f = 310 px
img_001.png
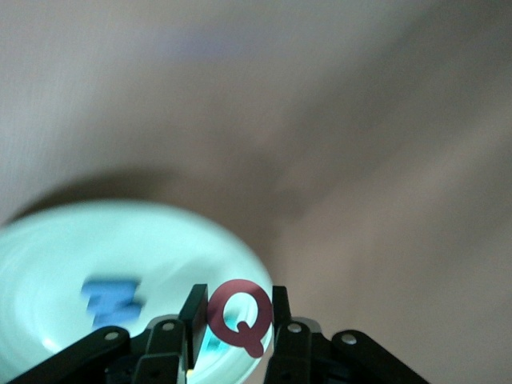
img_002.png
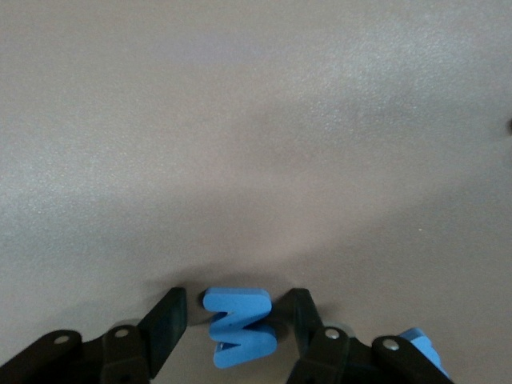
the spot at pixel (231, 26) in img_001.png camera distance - 0.16 metres
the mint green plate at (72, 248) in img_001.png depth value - 0.19 metres
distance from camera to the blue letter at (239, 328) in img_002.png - 0.15 metres
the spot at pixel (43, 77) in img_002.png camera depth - 0.14 metres
